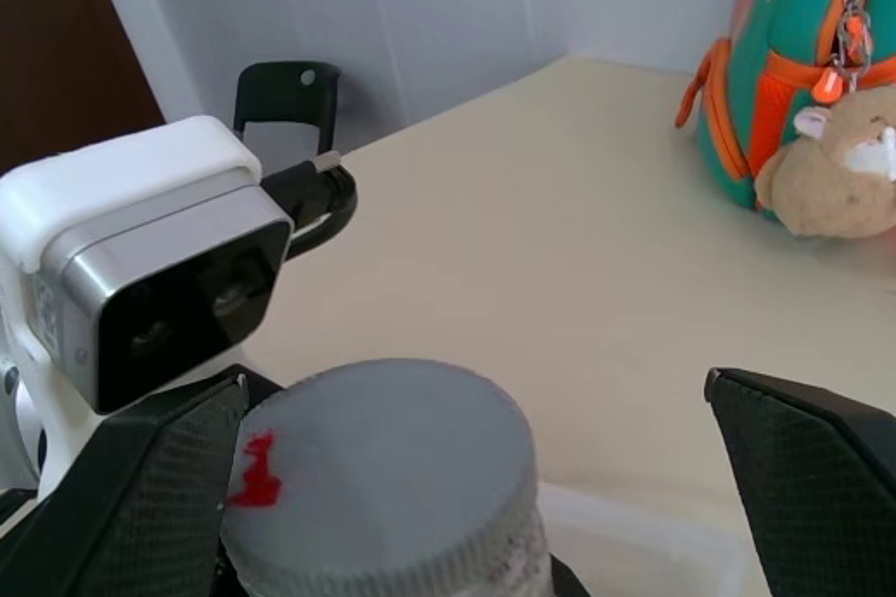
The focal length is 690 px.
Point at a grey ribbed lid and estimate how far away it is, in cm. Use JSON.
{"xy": [402, 457], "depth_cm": 10.9}
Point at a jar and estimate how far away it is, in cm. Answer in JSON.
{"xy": [390, 551], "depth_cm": 9.4}
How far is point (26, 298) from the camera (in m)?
0.120
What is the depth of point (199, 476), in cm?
8.4
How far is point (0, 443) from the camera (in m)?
0.197
